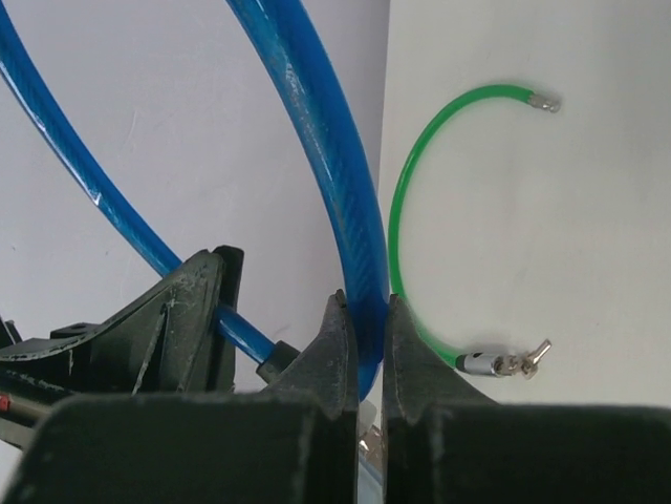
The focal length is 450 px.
Q1. Give the depth of the surface at (630,245) relative to the camera.
Options: 870mm | 287mm | 500mm | 165mm
A1. 287mm

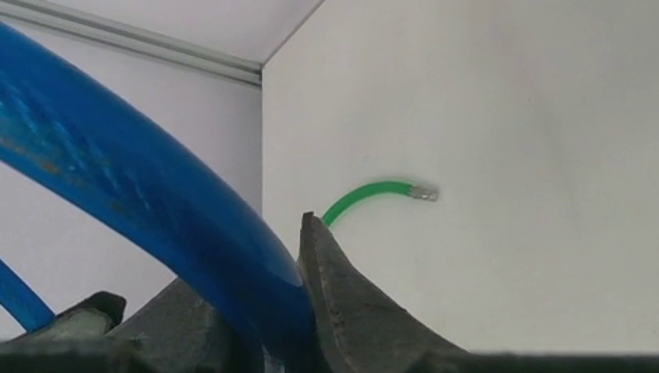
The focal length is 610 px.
Q2. Give the depth of the surface at (337,202) relative to the camera.
Options: 660mm | 147mm | 311mm
A2. 660mm

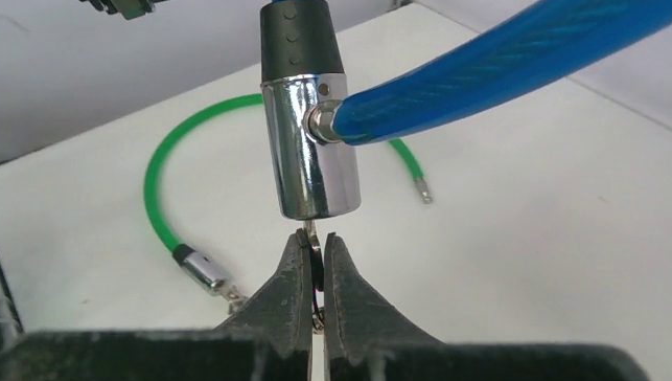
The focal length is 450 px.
Q3. Give the depth of the surface at (170,146) relative to the camera.
Options: 763mm | 522mm | 358mm | 245mm
A3. 522mm

